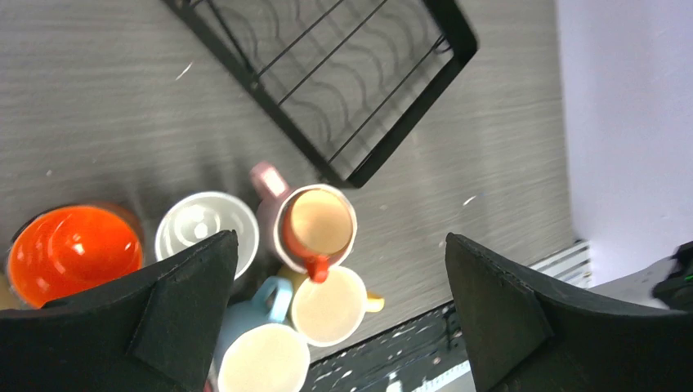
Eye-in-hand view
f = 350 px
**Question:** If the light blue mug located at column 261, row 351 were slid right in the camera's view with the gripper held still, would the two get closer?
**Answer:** yes

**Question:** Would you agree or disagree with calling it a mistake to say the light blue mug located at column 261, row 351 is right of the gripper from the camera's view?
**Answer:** agree

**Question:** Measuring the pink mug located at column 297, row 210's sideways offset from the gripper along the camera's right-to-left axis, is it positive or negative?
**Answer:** positive

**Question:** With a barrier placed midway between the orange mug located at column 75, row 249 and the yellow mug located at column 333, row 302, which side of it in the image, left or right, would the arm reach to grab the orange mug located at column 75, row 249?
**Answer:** left

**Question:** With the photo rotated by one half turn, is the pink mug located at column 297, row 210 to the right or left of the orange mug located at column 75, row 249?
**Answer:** left

